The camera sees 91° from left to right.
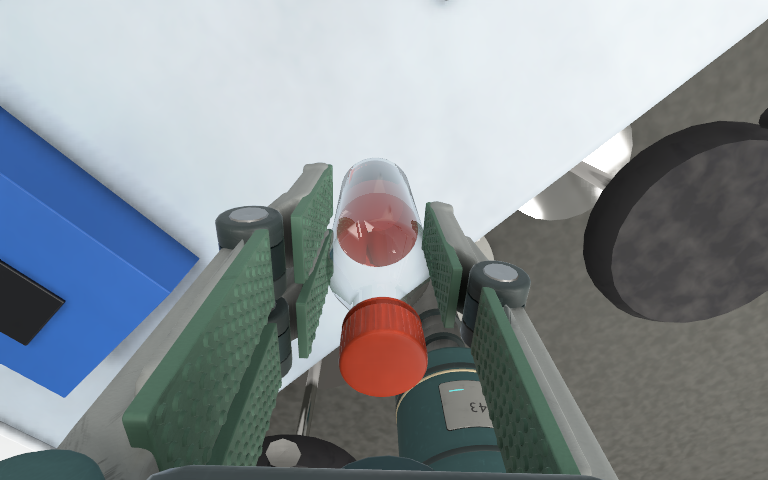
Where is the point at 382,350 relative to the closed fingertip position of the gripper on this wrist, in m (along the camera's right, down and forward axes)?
(0.002, 0.032, -0.061)

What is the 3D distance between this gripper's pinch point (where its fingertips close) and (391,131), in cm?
33.2

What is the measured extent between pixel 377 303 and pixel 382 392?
0.028 m

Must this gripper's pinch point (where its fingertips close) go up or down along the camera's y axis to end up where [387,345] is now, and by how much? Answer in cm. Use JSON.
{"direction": "down", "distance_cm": 3.0}

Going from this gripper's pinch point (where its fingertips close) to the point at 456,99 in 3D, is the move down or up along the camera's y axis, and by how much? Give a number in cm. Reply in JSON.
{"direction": "up", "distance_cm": 17.2}

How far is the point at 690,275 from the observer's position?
2.458ft

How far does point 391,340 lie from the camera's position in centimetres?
11.3

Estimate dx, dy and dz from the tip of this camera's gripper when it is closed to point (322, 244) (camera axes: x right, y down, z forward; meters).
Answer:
(-0.026, 0.001, 0.005)

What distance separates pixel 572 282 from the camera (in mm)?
1597

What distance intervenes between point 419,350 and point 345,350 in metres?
0.022

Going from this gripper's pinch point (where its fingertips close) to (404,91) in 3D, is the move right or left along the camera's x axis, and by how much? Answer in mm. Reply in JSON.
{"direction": "right", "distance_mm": 27}

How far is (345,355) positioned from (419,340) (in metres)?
0.023

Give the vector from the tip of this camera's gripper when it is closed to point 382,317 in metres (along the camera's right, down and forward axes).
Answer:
(0.002, 0.022, -0.059)

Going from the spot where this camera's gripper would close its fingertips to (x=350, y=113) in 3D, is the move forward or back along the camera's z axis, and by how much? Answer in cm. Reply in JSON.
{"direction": "forward", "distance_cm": 29.1}

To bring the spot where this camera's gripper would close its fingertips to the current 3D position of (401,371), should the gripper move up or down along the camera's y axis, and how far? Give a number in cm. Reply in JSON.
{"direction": "down", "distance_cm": 4.0}

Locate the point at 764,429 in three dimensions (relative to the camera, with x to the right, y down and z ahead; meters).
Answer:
(2.034, 1.013, 2.036)

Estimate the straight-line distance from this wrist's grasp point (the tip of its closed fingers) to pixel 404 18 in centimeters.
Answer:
35.2

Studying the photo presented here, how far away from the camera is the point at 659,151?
677 mm

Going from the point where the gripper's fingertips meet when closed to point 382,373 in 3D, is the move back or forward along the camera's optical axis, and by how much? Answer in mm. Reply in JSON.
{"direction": "back", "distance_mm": 57}

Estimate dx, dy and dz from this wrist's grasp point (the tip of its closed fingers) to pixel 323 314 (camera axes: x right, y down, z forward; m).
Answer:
(-0.092, 0.115, 0.422)
